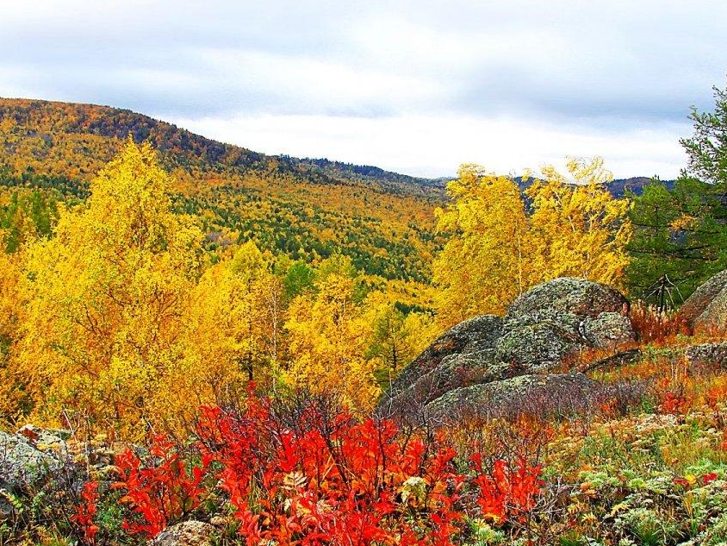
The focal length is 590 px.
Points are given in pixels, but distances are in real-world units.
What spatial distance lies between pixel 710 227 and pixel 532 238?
765cm

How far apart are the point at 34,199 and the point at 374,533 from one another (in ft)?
211

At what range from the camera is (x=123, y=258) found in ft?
45.6

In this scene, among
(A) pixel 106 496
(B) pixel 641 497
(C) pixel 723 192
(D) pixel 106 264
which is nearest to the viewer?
(B) pixel 641 497

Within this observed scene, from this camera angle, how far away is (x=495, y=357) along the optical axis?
47.1ft

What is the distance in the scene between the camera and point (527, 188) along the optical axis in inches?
1186

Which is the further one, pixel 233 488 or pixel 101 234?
pixel 101 234

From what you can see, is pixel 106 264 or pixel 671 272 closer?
pixel 106 264

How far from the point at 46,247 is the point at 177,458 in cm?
1280

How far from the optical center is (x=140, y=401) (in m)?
14.1

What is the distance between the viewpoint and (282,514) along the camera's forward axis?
11.9 ft

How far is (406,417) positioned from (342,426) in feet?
7.54

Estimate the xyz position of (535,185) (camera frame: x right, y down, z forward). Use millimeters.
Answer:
(8652, -4367, 29526)

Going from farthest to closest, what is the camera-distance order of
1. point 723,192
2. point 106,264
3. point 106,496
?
point 723,192, point 106,264, point 106,496

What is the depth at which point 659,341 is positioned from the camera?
47.6ft

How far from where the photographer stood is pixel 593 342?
1426cm

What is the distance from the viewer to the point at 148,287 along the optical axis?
1349 cm

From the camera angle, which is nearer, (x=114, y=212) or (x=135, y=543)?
(x=135, y=543)

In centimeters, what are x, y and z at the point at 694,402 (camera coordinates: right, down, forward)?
(394, 153, 668)

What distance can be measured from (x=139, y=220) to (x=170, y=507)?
1124 centimetres

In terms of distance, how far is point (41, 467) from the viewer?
189 inches

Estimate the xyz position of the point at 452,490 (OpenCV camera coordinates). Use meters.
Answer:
(0.62, 1.52, 4.01)

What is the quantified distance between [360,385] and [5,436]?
1981cm
